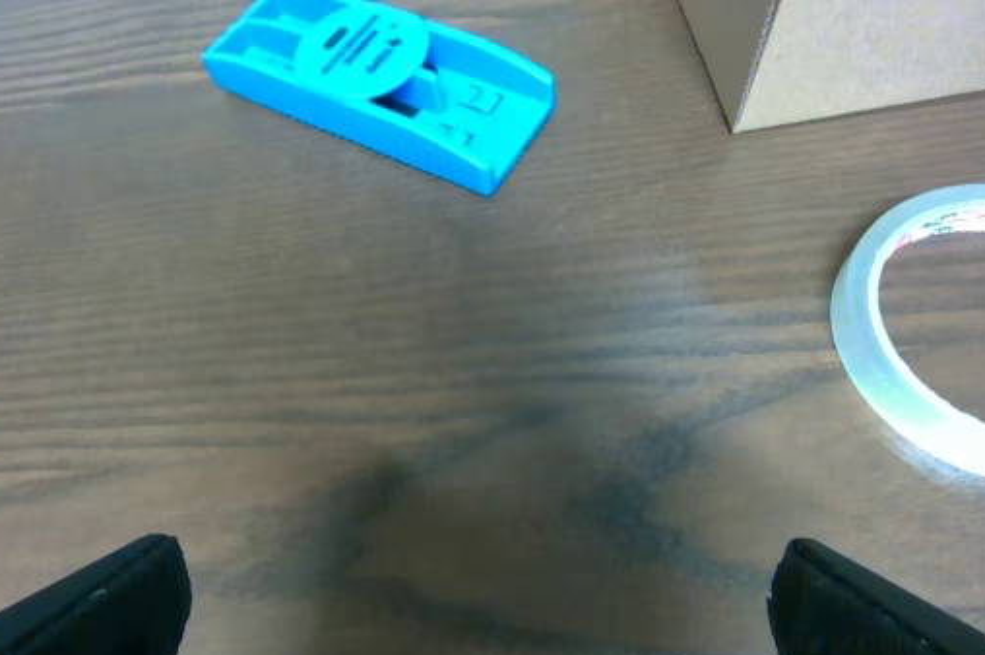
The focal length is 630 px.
> Suppose a half-photo thumbnail must exclude the part of the box at pixel x=811, y=59. Which half, left or right, should it show?
Left.
> Suppose another picture is butted against this photo's right edge. Is the box at pixel x=811, y=59 nearer that shared border than the opposite edge?
Yes.
